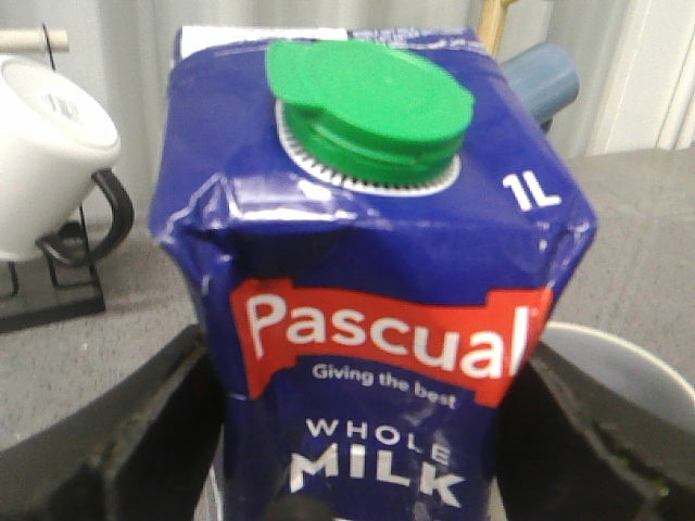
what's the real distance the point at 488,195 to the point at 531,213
Straight line: 6 mm.
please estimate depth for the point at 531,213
The point at 531,213 sits about 71 mm away.
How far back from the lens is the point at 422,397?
It's 84 mm away.
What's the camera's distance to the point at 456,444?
Approximately 89 mm.
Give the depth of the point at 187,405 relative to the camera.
It's about 89 mm away.
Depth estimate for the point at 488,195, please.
The point at 488,195 sits about 72 mm away.
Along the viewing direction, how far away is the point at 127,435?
That's 73 mm.
